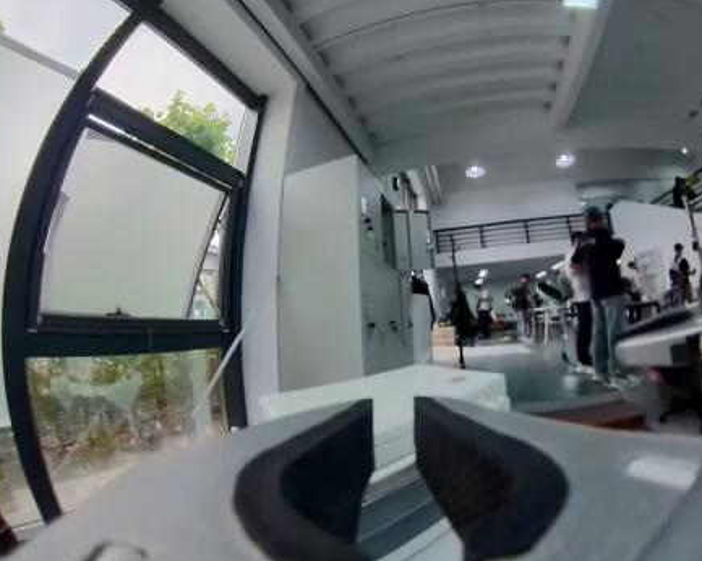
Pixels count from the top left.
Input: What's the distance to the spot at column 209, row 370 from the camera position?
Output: The spot at column 209, row 370 appears at a camera distance of 1.133 m.
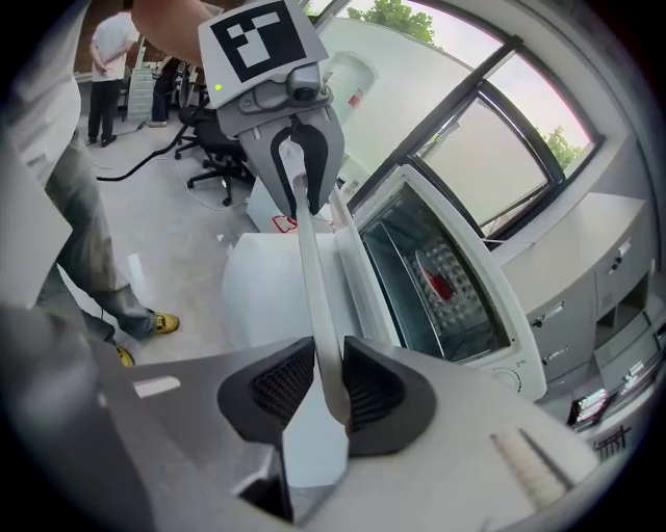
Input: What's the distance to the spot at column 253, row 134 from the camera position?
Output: The spot at column 253, row 134 appears at a camera distance of 0.109 m.
